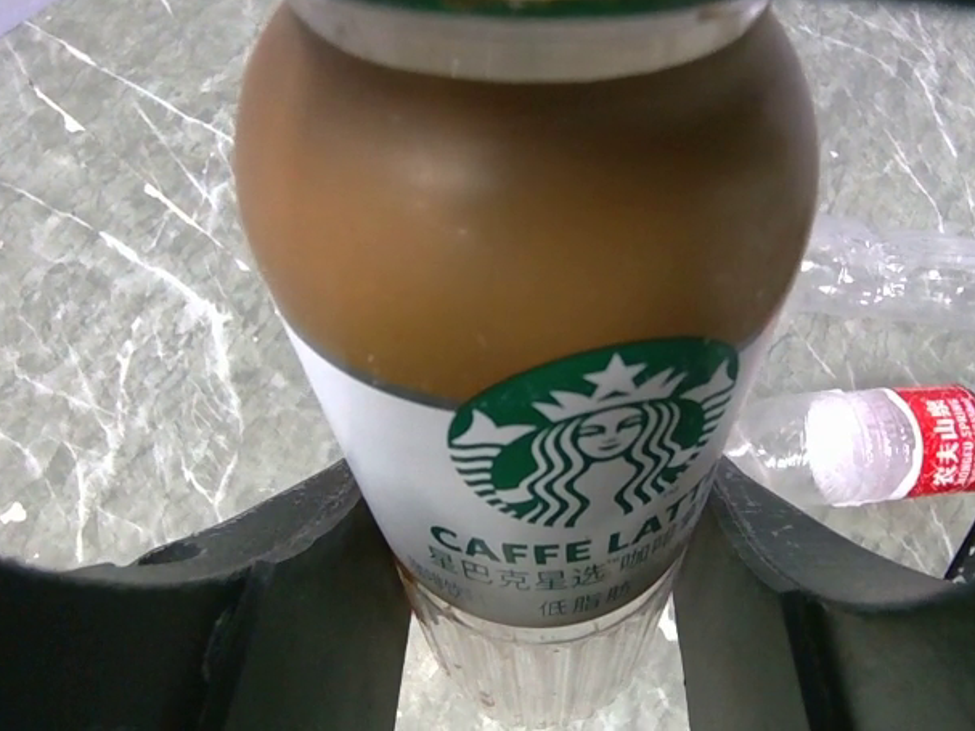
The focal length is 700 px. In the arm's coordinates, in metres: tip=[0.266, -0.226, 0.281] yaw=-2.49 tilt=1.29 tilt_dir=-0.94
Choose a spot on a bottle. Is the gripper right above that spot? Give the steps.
Bottle: at (529, 156)
Spot straight below the gripper: (553, 431)
Error right in the image ≈ -0.008 m
Error up in the image ≈ -0.009 m (as if seen from straight overhead; perspective puts the point's pixel above the landing spot)
Image right, in the arm's axes = (cos(yaw), sin(yaw)) = (cos(-2.49), sin(-2.49)) = (-0.795, -0.606)
Image up, in the arm's axes = (-sin(yaw), cos(yaw)) = (0.606, -0.795)
Move = error right × image right + error up × image up = -0.008 × (-0.795, -0.606) + (-0.009) × (0.606, -0.795) = (0.001, 0.012) m
Goal = tip + move = (0.266, -0.226) + (0.001, 0.012) = (0.267, -0.214) m
Distance to move = √(0.001² + 0.012²) = 0.012 m
Lined up (within 0.02 m)? 0.012 < 0.02, so yes
